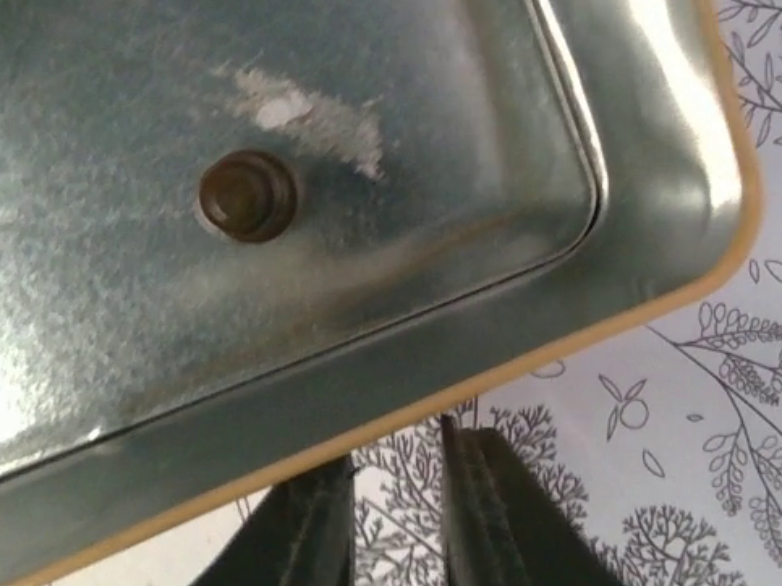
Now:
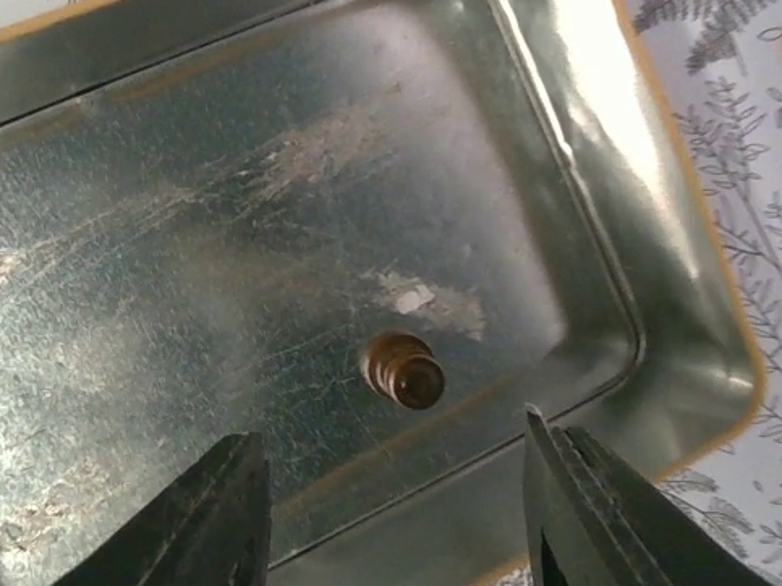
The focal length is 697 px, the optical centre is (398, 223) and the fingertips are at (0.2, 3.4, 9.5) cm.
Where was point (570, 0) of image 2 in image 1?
out of view
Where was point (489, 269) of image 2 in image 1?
[395, 77]
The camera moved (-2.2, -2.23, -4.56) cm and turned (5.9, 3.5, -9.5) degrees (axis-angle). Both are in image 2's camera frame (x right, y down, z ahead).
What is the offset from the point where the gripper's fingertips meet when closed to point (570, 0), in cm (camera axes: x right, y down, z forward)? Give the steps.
In image 1: out of view, so can't triangulate
Depth by eye ≈ 16.3 cm
Right of the camera = (x - centre x) × depth / focal length = (570 - 398) × 16.3 / 697 = 4.0 cm
Down from the camera = (y - centre y) × depth / focal length = (0 - 223) × 16.3 / 697 = -5.2 cm
From the fingertips = (right, down, depth) - fingertips = (4.0, -5.2, 16.3) - (0.2, 3.4, 9.5) = (3.8, -8.6, 6.8) cm
Would closing now pinch that exact spot? no
